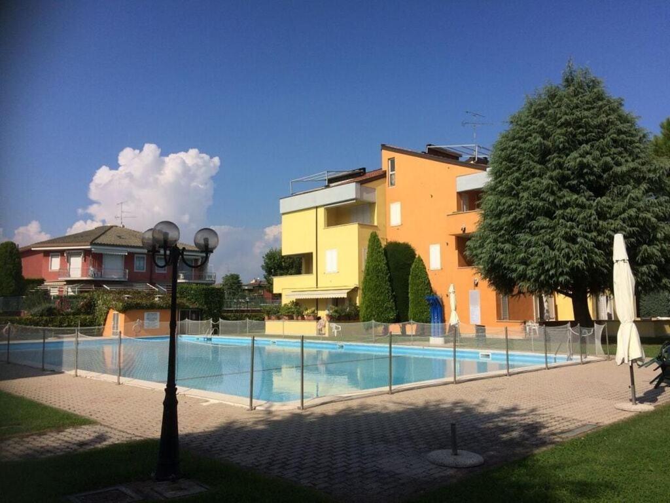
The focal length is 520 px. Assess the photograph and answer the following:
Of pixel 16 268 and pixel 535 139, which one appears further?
pixel 16 268

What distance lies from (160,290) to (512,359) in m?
32.4

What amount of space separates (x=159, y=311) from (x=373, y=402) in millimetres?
26227

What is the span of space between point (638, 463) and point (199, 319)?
34097mm

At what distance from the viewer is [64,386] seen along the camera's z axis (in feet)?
41.2

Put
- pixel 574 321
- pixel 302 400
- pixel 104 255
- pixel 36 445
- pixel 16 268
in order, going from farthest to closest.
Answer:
pixel 104 255 → pixel 16 268 → pixel 574 321 → pixel 302 400 → pixel 36 445

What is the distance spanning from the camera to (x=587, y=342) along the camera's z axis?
17234 millimetres

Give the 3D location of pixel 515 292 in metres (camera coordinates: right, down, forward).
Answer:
(9.60, 2.17, 27.69)

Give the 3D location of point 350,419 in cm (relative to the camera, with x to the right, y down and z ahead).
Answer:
(26, 281, 875)

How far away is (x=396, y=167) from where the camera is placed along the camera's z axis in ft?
112

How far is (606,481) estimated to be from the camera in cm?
534

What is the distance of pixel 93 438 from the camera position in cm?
737

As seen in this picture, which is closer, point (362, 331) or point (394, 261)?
point (362, 331)

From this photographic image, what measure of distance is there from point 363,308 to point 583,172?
14547 millimetres

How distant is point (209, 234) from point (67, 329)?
2352 cm

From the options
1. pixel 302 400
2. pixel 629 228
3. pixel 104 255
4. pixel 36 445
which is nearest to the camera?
pixel 36 445

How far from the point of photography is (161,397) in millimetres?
10875

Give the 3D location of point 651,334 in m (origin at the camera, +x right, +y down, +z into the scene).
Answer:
(15.37, 4.02, 25.36)

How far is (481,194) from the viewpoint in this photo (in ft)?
87.5

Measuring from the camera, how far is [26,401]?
10.3 metres

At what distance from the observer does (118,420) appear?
28.6ft

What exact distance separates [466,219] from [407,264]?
186 inches
